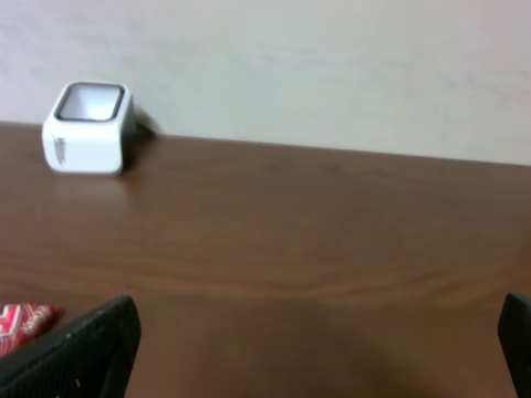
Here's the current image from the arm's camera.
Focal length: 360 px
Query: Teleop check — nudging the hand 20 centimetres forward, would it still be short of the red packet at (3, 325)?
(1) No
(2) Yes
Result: (1)
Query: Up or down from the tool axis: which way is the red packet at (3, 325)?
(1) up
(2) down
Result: (2)
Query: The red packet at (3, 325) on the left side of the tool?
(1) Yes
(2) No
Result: (1)
